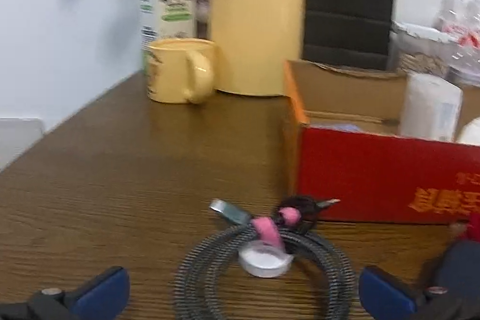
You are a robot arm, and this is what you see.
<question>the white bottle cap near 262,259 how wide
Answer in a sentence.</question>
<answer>I'd estimate 21 mm.</answer>
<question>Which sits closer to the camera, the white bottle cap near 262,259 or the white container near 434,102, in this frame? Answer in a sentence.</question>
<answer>Pretty sure it's the white bottle cap.</answer>
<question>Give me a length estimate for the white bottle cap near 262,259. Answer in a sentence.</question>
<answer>It's about 31 mm long.</answer>
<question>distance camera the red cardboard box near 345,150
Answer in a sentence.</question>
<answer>The depth is 226 mm.</answer>
